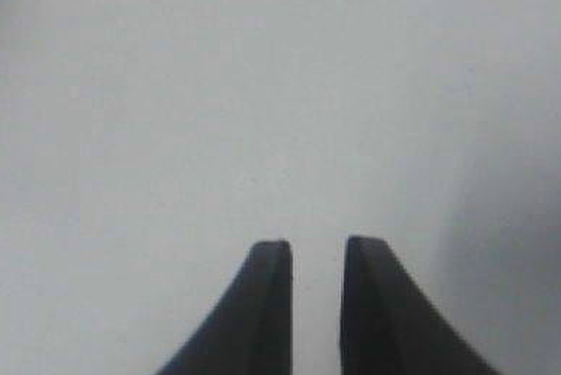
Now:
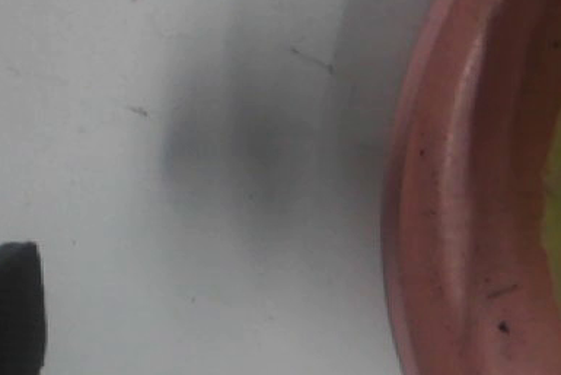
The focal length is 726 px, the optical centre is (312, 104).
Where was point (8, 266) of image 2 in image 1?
on the gripper
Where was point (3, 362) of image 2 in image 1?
on the gripper
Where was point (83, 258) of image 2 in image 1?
out of view
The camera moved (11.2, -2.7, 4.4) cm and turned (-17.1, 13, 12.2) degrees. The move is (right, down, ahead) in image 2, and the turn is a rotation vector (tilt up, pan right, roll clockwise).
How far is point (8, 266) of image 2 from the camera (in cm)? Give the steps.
Same point in image 1: it moves with the camera, so can't triangulate
Depth by eye ≈ 10.5 cm
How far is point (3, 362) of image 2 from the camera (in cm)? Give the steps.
Same point in image 1: it moves with the camera, so can't triangulate
Depth by eye ≈ 10.4 cm
